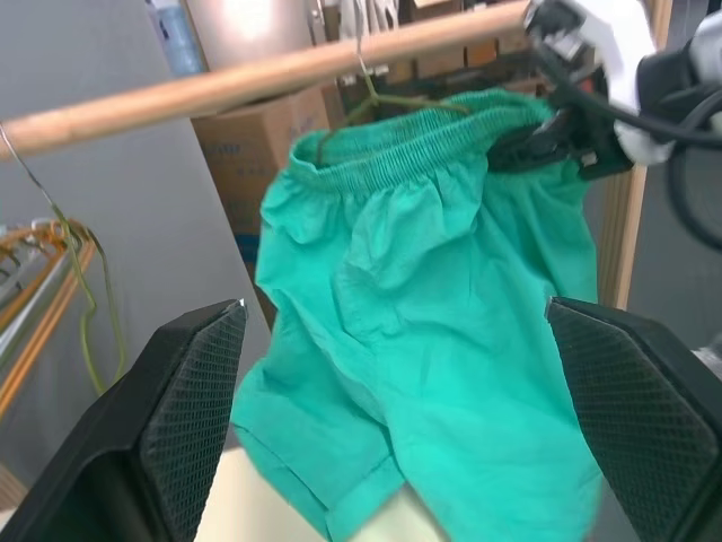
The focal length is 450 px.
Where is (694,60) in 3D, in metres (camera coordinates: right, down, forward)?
(0.160, -0.102, 0.210)

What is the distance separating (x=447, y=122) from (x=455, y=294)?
4.77 inches

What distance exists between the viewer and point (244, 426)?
32.1 centimetres

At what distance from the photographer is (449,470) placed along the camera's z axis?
28.7 cm

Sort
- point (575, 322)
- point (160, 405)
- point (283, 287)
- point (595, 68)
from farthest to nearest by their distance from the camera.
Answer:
point (283, 287) → point (595, 68) → point (575, 322) → point (160, 405)

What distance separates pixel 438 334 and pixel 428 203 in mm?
98

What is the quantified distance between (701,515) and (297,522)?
12.62 inches

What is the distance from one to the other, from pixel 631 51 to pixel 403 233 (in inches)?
6.32

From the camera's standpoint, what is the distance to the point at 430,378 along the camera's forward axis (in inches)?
12.59

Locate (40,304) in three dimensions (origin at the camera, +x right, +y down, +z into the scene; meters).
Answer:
(-0.307, 0.030, 0.419)

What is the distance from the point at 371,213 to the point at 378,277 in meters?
0.045

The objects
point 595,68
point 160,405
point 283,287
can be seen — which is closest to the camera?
point 160,405

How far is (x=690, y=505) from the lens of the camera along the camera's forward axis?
0.204 feet

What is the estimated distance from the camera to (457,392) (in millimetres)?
315

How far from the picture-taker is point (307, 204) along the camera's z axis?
0.327 m

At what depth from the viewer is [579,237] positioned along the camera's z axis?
1.002 ft

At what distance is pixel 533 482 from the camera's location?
27.7 cm

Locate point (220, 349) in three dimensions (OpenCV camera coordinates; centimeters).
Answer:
(-2.8, 1.5, 8.8)

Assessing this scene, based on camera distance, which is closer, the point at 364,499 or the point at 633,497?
the point at 633,497

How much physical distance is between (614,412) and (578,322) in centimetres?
2.0

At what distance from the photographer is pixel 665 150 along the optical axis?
0.226 metres

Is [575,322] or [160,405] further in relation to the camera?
[575,322]
